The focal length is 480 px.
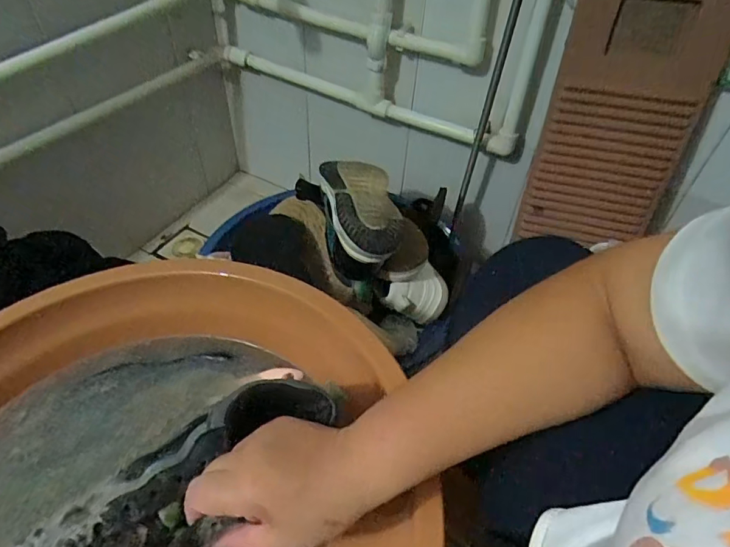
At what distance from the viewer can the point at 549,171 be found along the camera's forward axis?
76.8 cm

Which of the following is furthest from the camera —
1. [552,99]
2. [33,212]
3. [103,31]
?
[33,212]

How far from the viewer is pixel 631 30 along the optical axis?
0.677 m

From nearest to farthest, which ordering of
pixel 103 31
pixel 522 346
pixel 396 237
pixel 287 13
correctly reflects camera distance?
1. pixel 522 346
2. pixel 396 237
3. pixel 287 13
4. pixel 103 31

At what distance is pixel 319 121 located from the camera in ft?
3.640

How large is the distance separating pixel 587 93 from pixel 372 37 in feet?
1.276

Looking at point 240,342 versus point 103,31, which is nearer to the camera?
point 240,342

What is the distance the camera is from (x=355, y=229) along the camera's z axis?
0.624 metres

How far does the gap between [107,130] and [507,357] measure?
1.192 m

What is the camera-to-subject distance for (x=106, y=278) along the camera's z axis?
52.5 centimetres

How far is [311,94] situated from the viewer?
1.037m

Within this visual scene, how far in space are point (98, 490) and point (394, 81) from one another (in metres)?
0.859

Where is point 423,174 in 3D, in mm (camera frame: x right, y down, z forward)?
(142, -241, 1154)

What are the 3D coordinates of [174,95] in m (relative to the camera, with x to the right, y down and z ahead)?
(-0.455, -0.426, 1.135)

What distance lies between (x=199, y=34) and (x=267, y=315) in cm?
79.8

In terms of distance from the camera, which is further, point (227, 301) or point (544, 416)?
point (227, 301)

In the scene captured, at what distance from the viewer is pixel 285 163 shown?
125.7cm

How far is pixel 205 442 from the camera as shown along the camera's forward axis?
0.326m

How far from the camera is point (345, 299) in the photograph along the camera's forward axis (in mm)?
723

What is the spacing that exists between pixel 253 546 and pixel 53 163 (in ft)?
3.883

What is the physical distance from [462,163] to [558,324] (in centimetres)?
83.4

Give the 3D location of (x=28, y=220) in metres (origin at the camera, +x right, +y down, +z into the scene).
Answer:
(-0.831, -0.130, 1.174)

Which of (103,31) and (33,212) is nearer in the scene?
(103,31)
